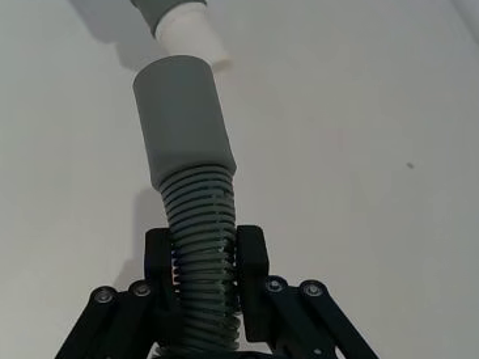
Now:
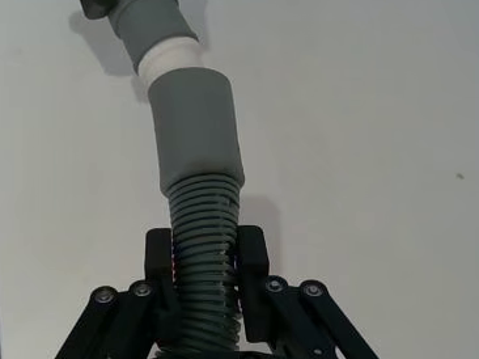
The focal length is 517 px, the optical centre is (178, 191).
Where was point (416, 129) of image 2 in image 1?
[373, 119]
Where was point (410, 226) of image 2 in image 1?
[364, 210]
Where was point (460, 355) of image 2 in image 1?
[405, 330]
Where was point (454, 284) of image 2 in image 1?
[402, 266]
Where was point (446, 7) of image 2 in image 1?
[404, 6]
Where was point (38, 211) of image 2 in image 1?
[3, 182]
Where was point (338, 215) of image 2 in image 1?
[298, 197]
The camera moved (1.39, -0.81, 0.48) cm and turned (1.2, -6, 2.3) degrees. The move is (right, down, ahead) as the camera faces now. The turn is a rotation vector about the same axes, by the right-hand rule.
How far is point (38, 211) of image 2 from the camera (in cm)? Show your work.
Same point in image 1: (3, 182)
Lens distortion: small
With the camera's turn undone = (3, 182) rotated by (-1.2, 6, -2.3) degrees = (61, 199)
Disparity in x = 61 - 38 = 23 px
Pixels from centre = 61 - 178 = -117 px
Depth = (focal length · move right - pixels from centre · move ahead) / disparity = (517 · 1.39 - (-117) · 0.48) / 23 = (718.63 - (-56.16)) / 23 = 774.79 / 23 = 33.7 cm
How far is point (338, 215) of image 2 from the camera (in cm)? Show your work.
Same point in image 1: (298, 197)
Lens distortion: small
With the camera's turn undone = (298, 197) rotated by (-1.2, 6, -2.3) degrees = (357, 202)
Disparity in x = 357 - 338 = 19 px
Pixels from centre = 357 - 178 = 179 px
Depth = (focal length · move right - pixels from centre · move ahead) / disparity = (517 · 1.39 - 179 · 0.48) / 19 = (718.63 - 85.92) / 19 = 632.71 / 19 = 33.3 cm
